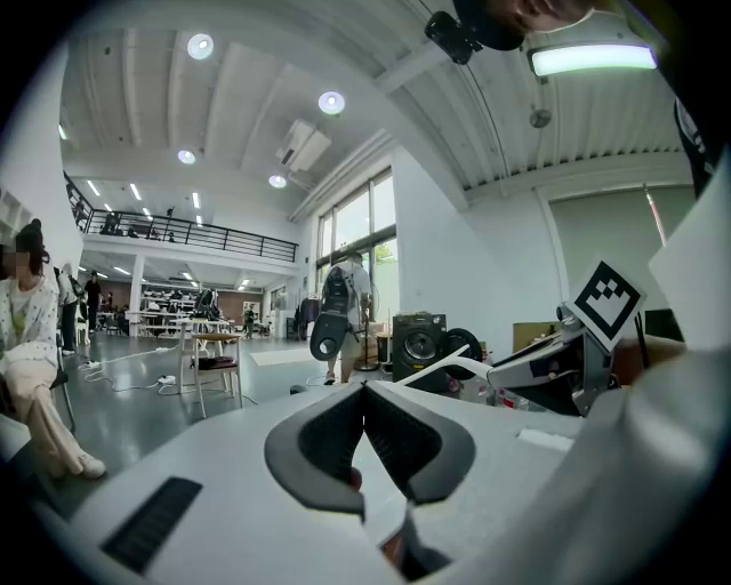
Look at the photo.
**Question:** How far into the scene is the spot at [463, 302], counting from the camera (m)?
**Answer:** 2.120 m

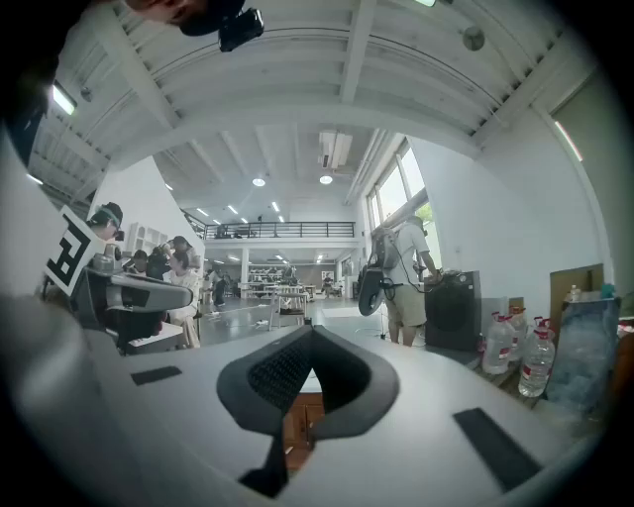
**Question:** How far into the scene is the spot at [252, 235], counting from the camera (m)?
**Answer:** 6.324 m

